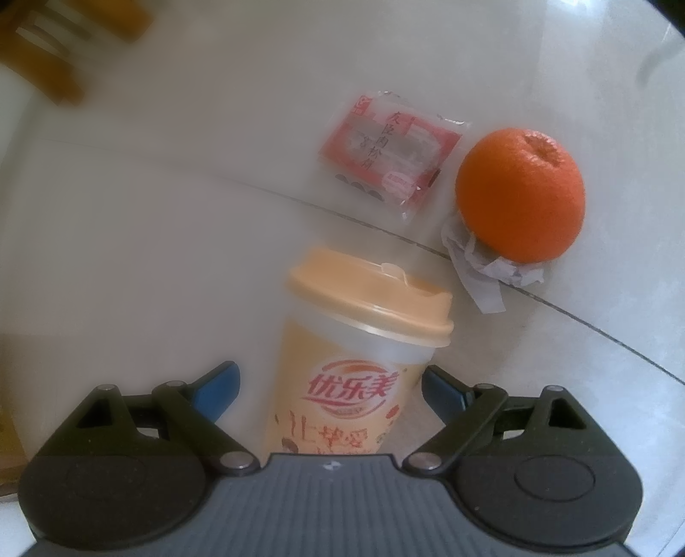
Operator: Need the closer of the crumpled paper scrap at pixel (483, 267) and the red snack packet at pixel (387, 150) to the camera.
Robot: the crumpled paper scrap
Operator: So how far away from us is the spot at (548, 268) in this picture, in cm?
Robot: 15.4 centimeters
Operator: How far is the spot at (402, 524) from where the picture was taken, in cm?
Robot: 3.9 centimeters
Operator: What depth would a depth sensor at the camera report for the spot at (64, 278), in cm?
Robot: 30.3 centimeters
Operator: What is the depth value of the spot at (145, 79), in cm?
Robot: 29.7 centimeters
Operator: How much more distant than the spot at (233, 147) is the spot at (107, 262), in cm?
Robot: 4.4 centimeters
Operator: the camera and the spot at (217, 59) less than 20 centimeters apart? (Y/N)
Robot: N
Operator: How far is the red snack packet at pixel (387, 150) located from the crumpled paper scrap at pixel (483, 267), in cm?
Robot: 9.4 centimeters
